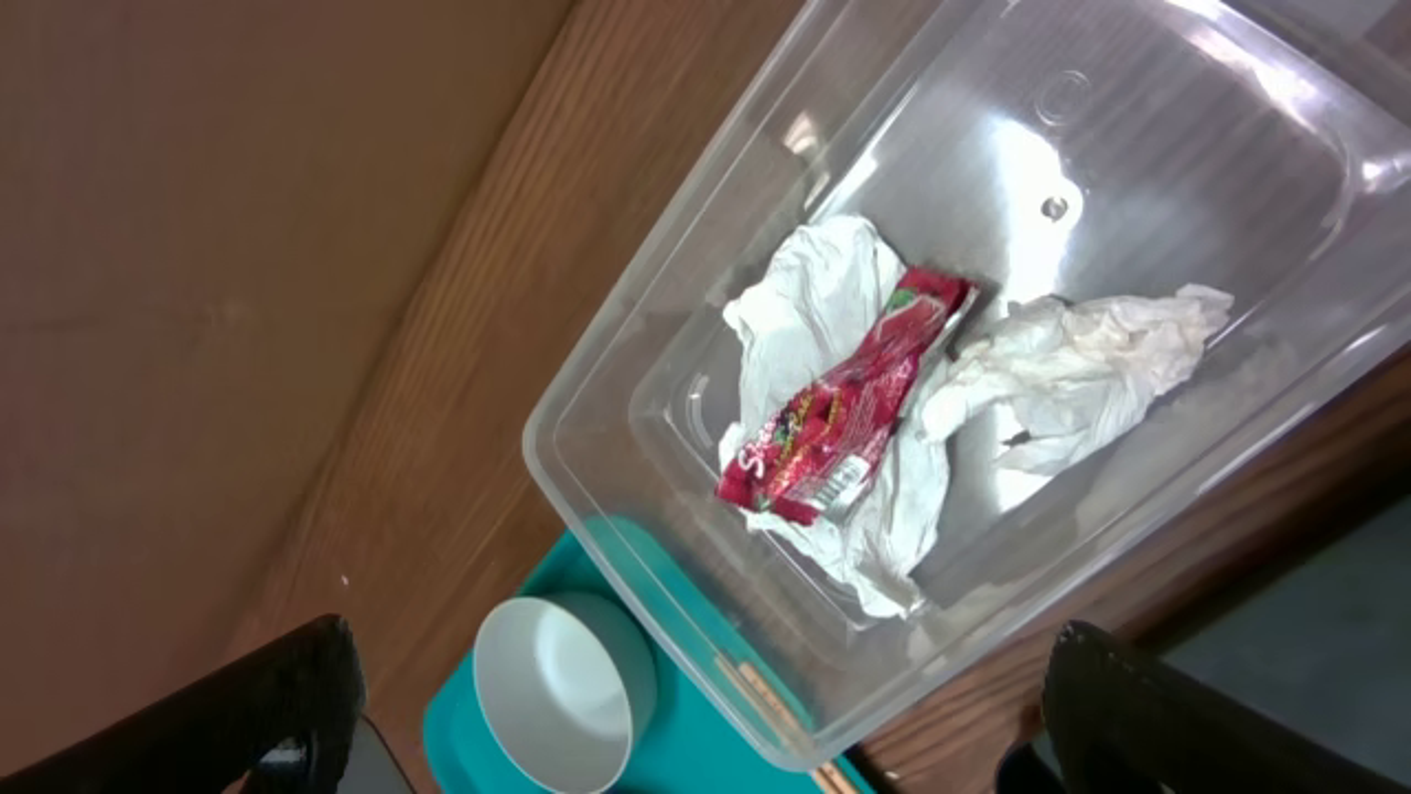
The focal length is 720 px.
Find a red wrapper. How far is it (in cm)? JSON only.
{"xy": [849, 398], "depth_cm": 30.6}
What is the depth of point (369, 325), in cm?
50.1
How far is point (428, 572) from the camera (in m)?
0.537
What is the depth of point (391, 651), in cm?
57.5
